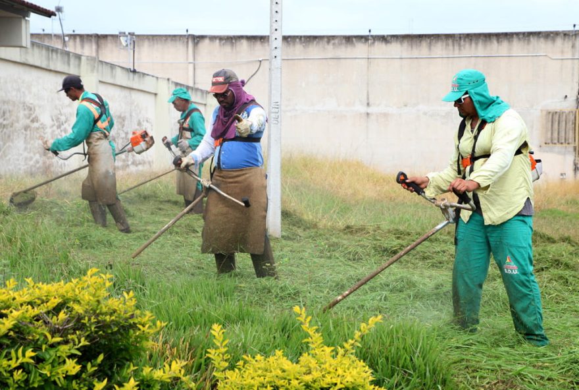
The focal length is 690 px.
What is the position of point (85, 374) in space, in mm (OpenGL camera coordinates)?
(-754, -662, -2547)

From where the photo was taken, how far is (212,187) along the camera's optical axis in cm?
562

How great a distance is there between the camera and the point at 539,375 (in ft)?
11.7

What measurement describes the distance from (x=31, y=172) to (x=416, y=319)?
26.1 feet

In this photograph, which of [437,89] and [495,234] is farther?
[437,89]

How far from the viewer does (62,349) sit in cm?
248

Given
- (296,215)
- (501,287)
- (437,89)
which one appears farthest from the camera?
(437,89)

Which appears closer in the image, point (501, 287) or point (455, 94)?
point (455, 94)

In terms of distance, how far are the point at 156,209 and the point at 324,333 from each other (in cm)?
642

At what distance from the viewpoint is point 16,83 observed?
10.0 meters

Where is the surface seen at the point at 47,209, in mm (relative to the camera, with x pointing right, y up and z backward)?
(-2846, -174, -8117)

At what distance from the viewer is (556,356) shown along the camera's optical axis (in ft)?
12.4

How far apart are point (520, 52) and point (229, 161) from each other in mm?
14902

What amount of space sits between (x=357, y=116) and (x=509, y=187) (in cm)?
1481

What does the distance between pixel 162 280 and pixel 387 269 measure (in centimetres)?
224

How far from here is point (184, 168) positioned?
223 inches

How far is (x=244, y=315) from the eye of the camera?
4.14 m

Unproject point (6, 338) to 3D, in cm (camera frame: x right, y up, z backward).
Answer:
(-102, -52, -249)

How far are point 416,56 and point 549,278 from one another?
13.3 meters

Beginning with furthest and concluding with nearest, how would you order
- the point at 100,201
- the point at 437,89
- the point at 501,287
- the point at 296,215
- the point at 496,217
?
the point at 437,89 > the point at 296,215 > the point at 100,201 > the point at 501,287 > the point at 496,217

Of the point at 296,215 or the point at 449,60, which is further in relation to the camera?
the point at 449,60

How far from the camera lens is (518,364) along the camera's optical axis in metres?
3.70

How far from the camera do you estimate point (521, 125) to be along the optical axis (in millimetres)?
4098
